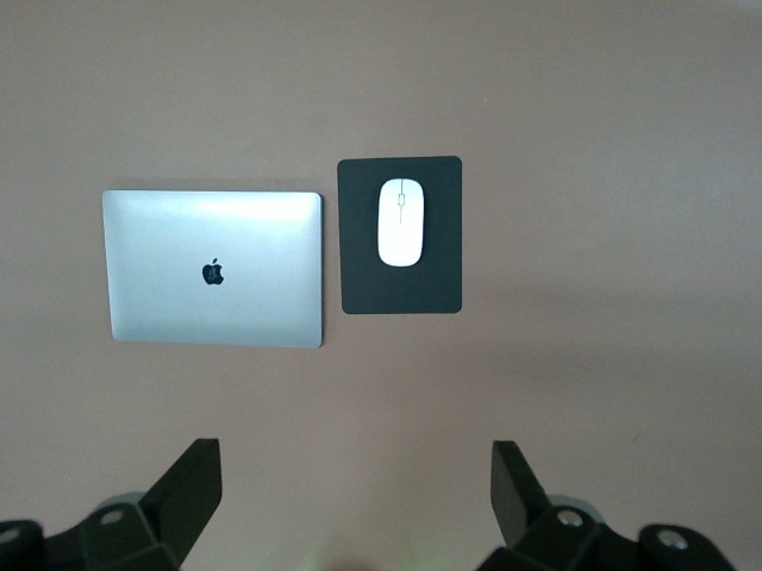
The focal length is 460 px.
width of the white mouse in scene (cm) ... 5.7
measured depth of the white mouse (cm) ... 59.8
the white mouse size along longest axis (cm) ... 11.3
